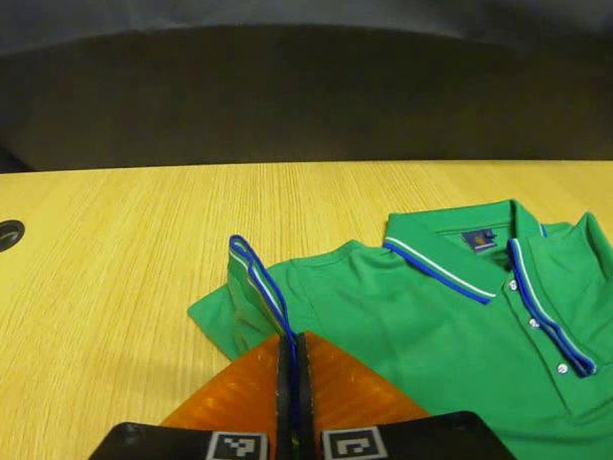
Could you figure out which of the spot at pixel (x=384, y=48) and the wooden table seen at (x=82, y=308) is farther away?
the spot at pixel (x=384, y=48)

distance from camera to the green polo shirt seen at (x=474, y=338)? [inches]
6.9 in

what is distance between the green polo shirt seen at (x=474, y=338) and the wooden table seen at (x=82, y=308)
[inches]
10.0 in

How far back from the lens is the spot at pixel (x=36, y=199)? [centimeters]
23.8 cm

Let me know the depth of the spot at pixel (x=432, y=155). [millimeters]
326 mm

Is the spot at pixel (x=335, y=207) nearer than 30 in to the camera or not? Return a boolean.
true

